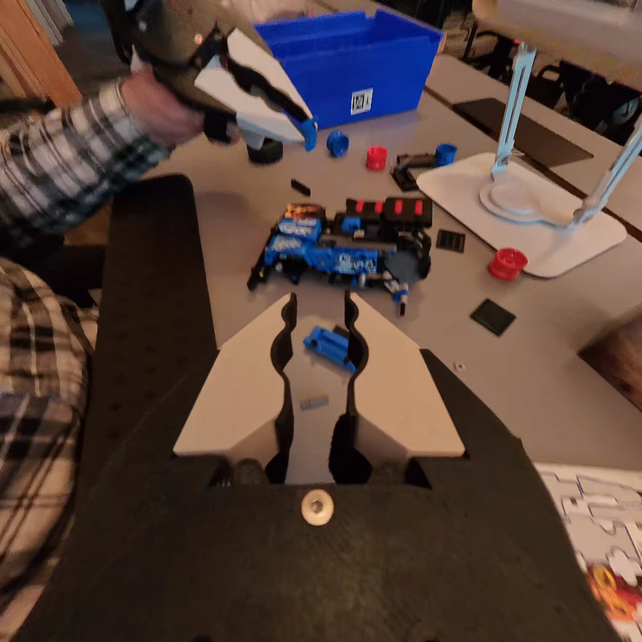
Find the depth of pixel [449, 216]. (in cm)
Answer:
35.5 cm.
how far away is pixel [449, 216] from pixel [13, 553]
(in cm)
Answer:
It's about 48.8 cm.
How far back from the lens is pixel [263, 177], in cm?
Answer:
Maybe 40.9 cm.
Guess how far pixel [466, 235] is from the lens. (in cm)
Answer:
About 33.4 cm from the camera.
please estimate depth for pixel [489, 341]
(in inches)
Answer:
About 10.0 in from the camera.
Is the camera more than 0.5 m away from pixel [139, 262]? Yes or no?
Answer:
no
